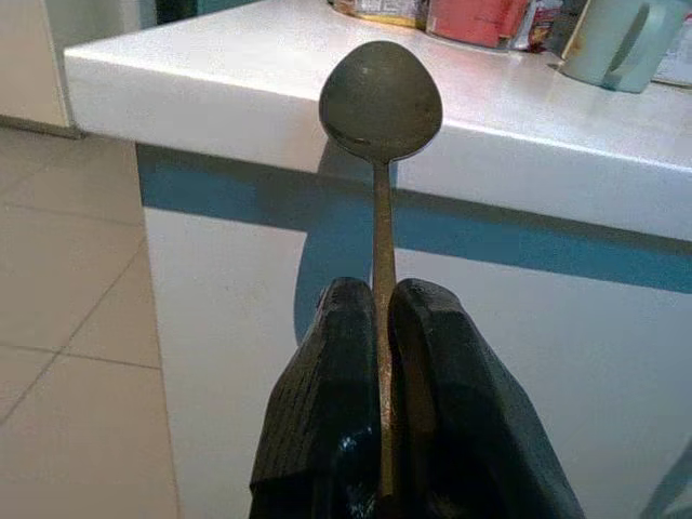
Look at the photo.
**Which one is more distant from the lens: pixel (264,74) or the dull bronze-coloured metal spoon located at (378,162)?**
pixel (264,74)

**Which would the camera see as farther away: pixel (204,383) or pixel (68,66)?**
pixel (204,383)

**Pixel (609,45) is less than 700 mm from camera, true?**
yes

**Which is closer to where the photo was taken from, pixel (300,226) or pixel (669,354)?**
pixel (300,226)

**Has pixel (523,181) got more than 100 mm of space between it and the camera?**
yes

